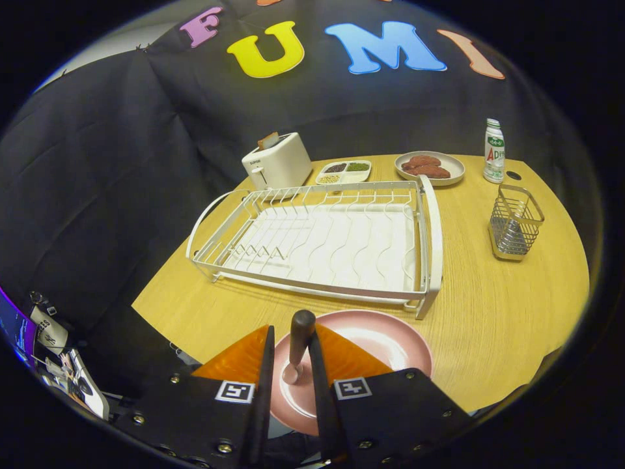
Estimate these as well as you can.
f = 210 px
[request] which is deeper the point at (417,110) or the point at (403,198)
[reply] point at (417,110)
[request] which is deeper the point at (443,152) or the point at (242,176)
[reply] point at (242,176)
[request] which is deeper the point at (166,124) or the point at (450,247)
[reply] point at (166,124)
